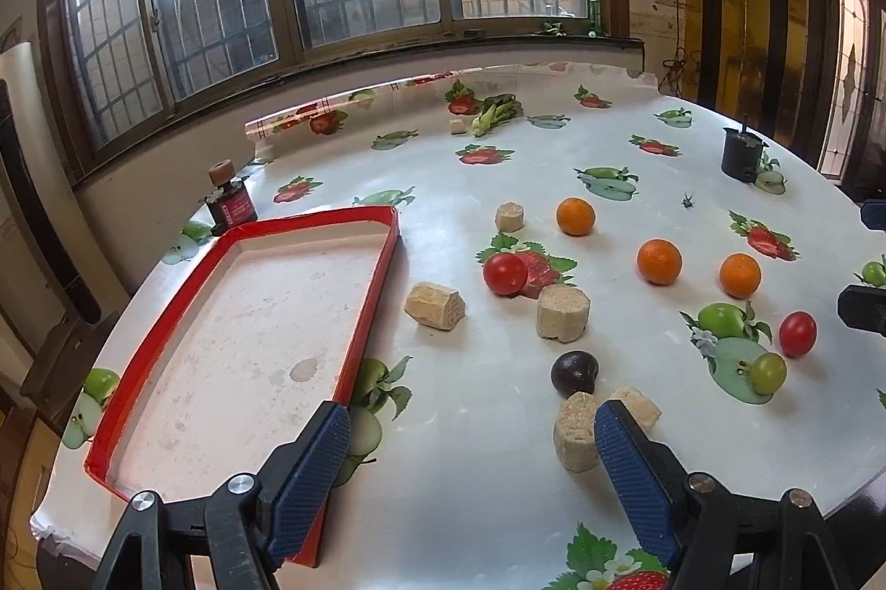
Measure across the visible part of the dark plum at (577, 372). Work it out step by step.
Physical size ≈ 2.8 cm
Edges: (550, 377), (599, 369)
Apparent size = √((599 - 550)² + (377 - 369)²) = 50 px
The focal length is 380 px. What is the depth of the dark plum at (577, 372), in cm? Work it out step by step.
Distance from the camera = focal length · physical size / apparent size = 380 · 2.8 / 50 = 21.3 cm
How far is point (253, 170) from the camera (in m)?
0.57
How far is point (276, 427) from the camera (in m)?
0.21
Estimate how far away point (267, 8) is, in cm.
105.0
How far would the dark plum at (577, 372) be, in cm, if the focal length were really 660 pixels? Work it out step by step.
Distance from the camera = focal length · physical size / apparent size = 660 · 2.8 / 50 = 37.0 cm
